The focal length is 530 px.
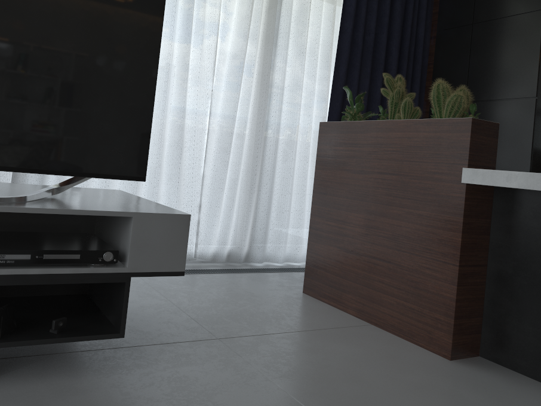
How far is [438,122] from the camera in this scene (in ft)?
7.29

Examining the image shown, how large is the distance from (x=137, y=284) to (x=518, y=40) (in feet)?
9.76

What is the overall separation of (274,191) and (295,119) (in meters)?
0.53

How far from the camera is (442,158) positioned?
2201 mm

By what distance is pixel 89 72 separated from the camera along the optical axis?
5.67 feet

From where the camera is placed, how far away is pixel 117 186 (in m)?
3.18

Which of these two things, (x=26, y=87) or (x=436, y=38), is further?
(x=436, y=38)

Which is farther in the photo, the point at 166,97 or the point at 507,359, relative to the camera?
the point at 166,97

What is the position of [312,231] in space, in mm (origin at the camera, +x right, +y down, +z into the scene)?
(232, 158, 2975)

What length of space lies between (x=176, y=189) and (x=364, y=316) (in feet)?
4.62

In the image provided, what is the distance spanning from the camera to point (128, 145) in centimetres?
182

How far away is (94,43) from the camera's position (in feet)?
5.65

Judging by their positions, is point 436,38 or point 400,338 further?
point 436,38

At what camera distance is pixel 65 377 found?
1649 mm

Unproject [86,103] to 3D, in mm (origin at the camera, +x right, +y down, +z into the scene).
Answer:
(-611, -331, 1736)

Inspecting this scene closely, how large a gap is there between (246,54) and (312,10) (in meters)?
0.66

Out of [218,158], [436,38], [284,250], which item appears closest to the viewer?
[218,158]

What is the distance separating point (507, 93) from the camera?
364 centimetres

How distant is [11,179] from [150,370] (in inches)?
65.0

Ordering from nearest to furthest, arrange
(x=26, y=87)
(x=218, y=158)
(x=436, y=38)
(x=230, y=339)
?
(x=26, y=87) < (x=230, y=339) < (x=218, y=158) < (x=436, y=38)

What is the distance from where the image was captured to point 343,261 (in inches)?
108

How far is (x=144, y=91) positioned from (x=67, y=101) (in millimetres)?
262

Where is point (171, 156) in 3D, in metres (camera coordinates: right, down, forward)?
(-0.62, -0.29, 3.30)
